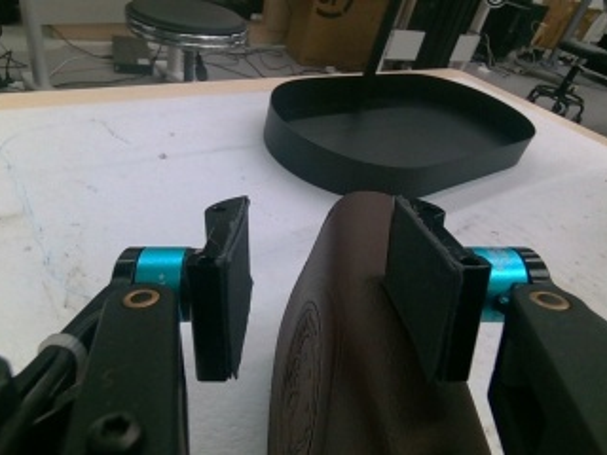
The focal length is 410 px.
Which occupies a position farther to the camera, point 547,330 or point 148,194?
point 148,194

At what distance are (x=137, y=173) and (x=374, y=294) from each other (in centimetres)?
20.7

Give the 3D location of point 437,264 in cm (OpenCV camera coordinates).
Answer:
(2.6, 0.7, 8.1)

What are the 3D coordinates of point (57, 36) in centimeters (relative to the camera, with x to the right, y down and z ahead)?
(-117.8, -91.5, 189.1)

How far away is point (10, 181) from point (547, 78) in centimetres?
419.5

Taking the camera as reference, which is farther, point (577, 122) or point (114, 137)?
point (577, 122)

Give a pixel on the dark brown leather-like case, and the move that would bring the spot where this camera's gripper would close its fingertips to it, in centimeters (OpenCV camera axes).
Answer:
(357, 349), offset (0.7, 2.0, -2.3)

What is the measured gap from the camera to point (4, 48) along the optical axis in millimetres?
1675

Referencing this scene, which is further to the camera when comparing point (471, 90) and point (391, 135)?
point (471, 90)

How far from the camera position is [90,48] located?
195.7cm

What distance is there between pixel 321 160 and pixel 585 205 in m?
0.254

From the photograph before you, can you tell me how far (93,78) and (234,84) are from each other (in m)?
1.644

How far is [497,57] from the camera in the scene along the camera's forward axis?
145.29 inches

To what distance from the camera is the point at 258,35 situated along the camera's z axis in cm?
256.4

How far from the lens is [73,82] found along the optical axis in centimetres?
168.2

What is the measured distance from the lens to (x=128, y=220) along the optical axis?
0.223 m

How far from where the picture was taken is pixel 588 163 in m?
0.456

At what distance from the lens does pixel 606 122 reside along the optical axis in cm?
314.5
